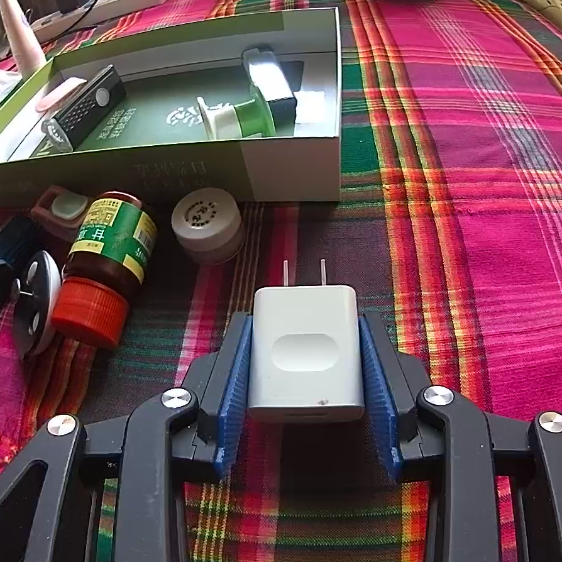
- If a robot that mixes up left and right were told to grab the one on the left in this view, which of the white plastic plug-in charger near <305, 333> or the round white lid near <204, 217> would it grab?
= the white plastic plug-in charger
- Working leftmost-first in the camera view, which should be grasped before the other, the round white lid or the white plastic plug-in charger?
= the round white lid
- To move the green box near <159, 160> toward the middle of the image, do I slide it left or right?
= right
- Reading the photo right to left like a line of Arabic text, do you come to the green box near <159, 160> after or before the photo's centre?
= after
